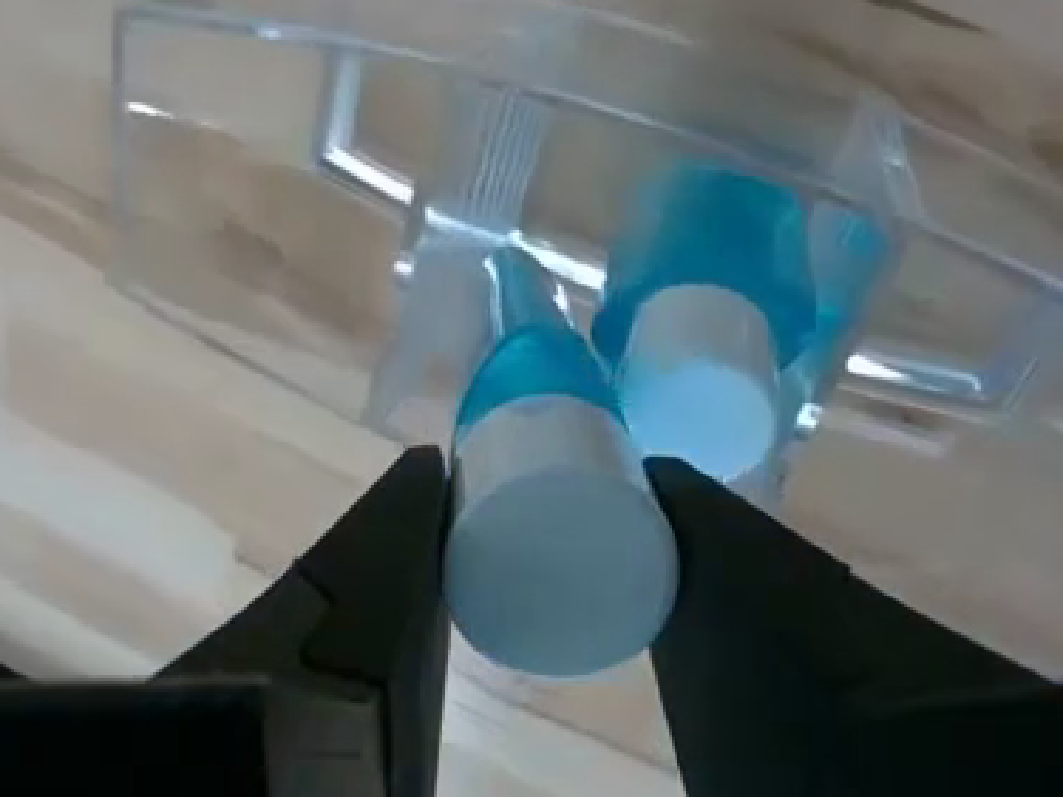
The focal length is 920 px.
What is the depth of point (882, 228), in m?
0.176
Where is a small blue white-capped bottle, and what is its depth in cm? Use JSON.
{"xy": [559, 548], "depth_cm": 8.1}
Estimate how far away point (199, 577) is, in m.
0.310
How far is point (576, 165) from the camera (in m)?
0.197
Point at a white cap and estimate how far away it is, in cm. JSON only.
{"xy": [693, 375], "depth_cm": 15.4}
